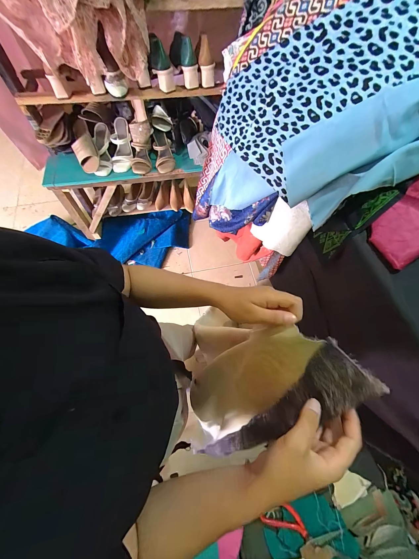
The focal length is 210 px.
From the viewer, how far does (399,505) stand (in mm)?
523

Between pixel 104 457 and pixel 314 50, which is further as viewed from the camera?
pixel 314 50

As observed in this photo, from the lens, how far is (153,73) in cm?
78.5

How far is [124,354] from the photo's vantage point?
441 millimetres

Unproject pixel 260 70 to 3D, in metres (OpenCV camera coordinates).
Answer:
(0.139, -0.571, 0.583)

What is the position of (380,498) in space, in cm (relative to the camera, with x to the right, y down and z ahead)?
(42.1, 53.8, 52.3)

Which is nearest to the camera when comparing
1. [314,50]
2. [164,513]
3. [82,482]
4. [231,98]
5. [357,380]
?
[357,380]

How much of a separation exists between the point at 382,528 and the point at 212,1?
1.47m

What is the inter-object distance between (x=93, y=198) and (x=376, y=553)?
6.360ft

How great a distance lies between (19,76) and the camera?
84.7cm

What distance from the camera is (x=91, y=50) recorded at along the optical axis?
61.4 cm

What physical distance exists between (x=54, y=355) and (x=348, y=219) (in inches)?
28.68

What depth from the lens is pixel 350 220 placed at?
0.56 m

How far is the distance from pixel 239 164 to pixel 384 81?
34.9 cm

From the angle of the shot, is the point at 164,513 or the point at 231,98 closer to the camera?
the point at 164,513

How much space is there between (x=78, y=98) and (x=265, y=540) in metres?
1.45

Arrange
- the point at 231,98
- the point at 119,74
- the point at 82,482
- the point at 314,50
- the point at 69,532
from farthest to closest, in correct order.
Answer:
the point at 119,74 → the point at 231,98 → the point at 314,50 → the point at 82,482 → the point at 69,532

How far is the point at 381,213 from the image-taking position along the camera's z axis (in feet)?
1.69

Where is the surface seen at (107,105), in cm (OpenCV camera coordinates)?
(-46.1, -78.2, 95.8)

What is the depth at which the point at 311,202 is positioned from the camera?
1.838ft

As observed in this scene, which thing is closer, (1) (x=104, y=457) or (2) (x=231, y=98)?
(1) (x=104, y=457)

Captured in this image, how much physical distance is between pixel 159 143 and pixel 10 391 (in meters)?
1.08

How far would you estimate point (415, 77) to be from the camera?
43.4 cm
